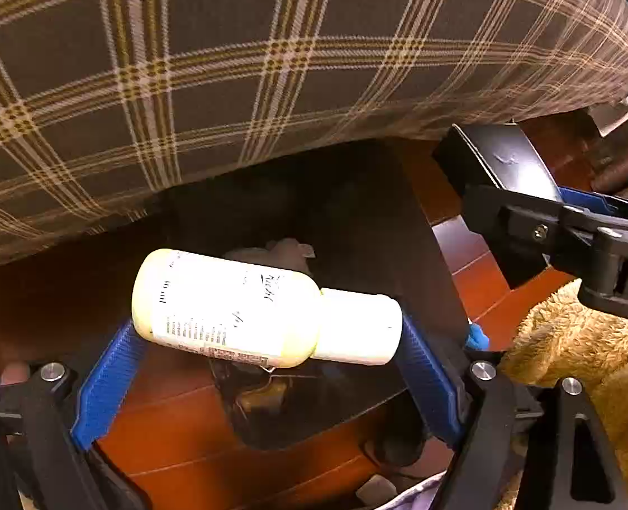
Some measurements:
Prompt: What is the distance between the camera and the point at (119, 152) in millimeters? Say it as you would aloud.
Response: one hundred two millimetres

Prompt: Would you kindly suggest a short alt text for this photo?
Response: Robot gripper holding a pale bottle above a wooden floor

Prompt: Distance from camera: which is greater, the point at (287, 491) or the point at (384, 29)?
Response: the point at (287, 491)

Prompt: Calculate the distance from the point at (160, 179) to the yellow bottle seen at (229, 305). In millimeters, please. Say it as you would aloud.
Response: seventy-nine millimetres

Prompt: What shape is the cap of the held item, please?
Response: The cap is roughly cylindrical.

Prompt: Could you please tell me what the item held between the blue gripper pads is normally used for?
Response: Holding a liquid or lotion

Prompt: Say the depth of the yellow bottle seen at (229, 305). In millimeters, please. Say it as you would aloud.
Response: eighty-nine millimetres

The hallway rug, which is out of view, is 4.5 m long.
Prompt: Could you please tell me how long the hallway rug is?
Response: The hallway rug is 4.5 m long.

